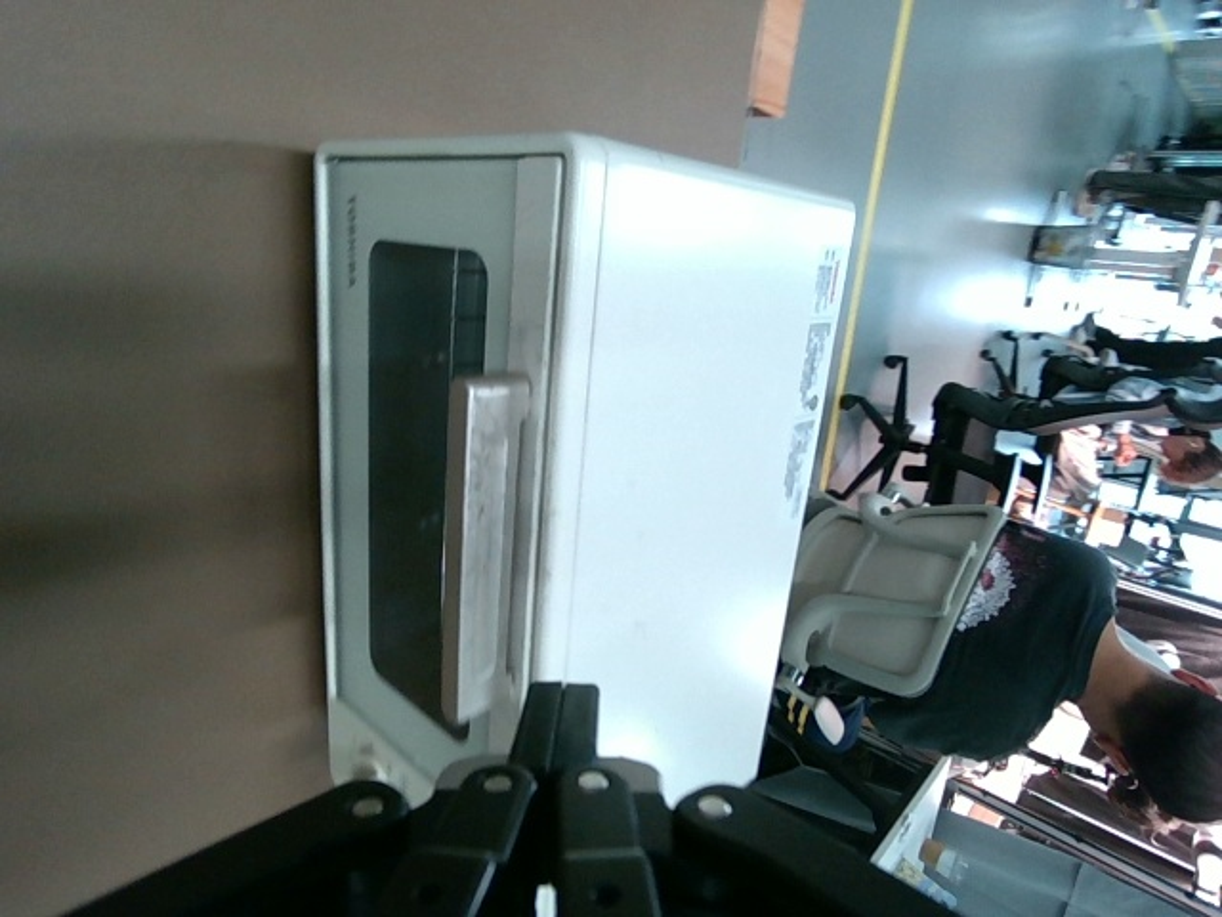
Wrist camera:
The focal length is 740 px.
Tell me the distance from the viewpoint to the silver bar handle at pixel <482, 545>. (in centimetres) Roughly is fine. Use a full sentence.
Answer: The distance from the camera to the silver bar handle at pixel <482, 545> is 27 cm.
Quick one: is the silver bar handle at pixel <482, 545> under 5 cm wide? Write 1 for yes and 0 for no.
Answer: 1
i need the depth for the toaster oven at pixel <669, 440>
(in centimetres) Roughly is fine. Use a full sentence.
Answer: The toaster oven at pixel <669, 440> is at a depth of 31 cm.
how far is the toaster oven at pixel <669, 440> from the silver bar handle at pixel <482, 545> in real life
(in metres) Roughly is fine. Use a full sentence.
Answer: The distance separating the silver bar handle at pixel <482, 545> and the toaster oven at pixel <669, 440> is roughly 0.09 m.
